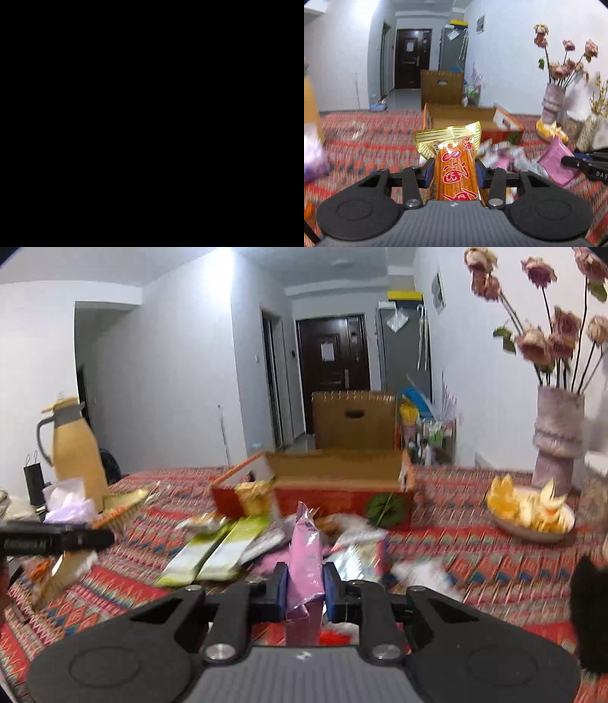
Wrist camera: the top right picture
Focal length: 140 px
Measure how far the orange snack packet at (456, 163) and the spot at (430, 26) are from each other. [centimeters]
484.7 centimeters

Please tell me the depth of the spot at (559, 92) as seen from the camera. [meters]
0.593 meters

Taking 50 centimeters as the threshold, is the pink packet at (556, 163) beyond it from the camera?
no

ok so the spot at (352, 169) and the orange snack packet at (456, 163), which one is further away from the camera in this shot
the spot at (352, 169)

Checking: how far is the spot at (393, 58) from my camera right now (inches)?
152.2 inches

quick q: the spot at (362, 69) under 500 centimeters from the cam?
yes

